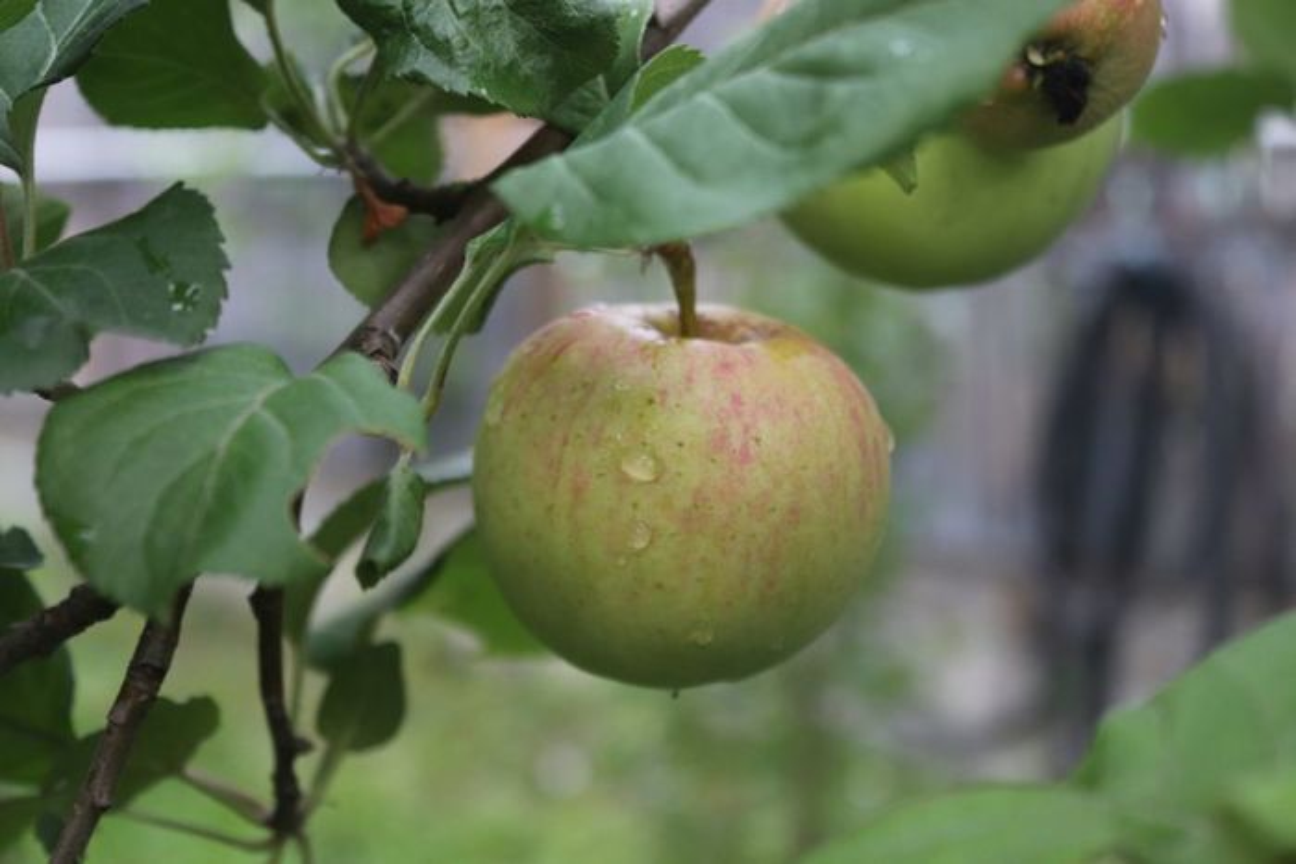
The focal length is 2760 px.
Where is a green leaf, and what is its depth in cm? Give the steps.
Location: (200, 465)
Edge pixels: (52, 520), (404, 394)
Apparent size = sqrt((404 - 52)^2 + (520 - 394)^2) = 374 px
True size ≈ 5.4 cm
Depth = focal length * true size / apparent size = 2760 * 5.4 / 374 = 39.9 cm
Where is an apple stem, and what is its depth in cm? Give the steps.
Location: (682, 283)
Edge pixels: (672, 243), (693, 337)
Apparent size = sqrt((693 - 672)^2 + (337 - 243)^2) = 96 px
True size ≈ 1.7 cm
Depth = focal length * true size / apparent size = 2760 * 1.7 / 96 = 48.9 cm
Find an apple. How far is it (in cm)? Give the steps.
Location: (676, 491)
Edge pixels: (476, 480), (884, 502)
Apparent size = sqrt((884 - 476)^2 + (502 - 480)^2) = 409 px
True size ≈ 7.0 cm
Depth = focal length * true size / apparent size = 2760 * 7.0 / 409 = 47.2 cm
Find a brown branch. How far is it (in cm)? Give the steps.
Location: (278, 713)
Edge pixels: (263, 587), (291, 835)
Apparent size = sqrt((291 - 263)^2 + (835 - 587)^2) = 250 px
True size ≈ 4.4 cm
Depth = focal length * true size / apparent size = 2760 * 4.4 / 250 = 48.6 cm
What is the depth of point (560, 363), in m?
0.48
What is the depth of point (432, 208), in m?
0.49
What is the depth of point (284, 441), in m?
0.40
